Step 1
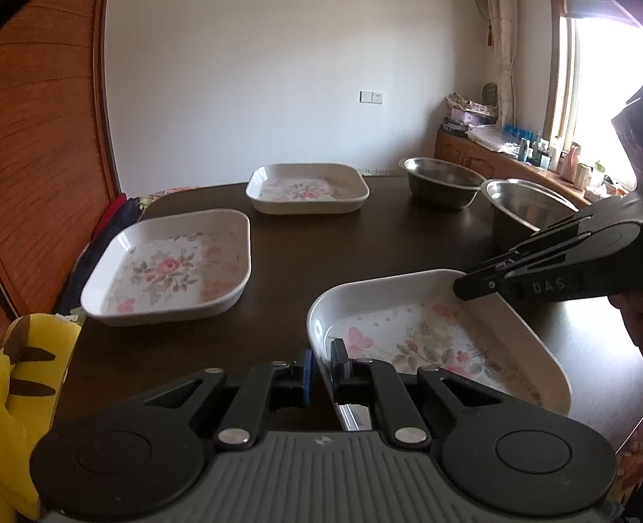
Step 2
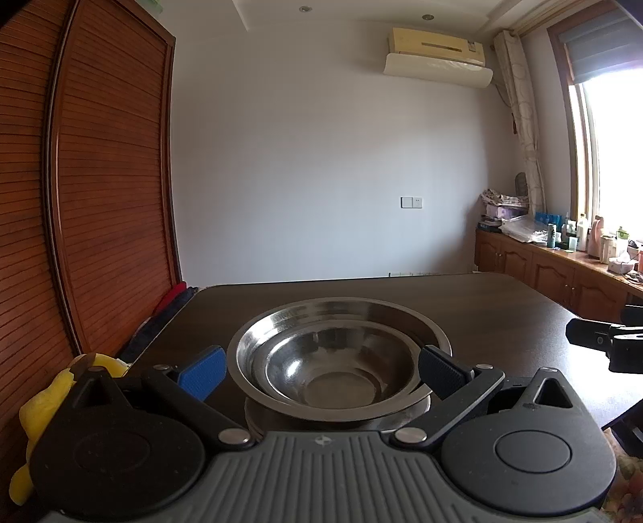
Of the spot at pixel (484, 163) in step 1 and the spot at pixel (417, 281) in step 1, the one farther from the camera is the spot at pixel (484, 163) in step 1.
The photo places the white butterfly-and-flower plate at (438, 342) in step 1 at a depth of 167 millimeters.
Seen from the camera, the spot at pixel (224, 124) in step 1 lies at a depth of 1705 millimeters.
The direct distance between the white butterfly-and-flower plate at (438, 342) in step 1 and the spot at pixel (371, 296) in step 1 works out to 50 millimeters.
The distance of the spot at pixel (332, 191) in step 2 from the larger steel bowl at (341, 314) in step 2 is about 1858 millimeters.
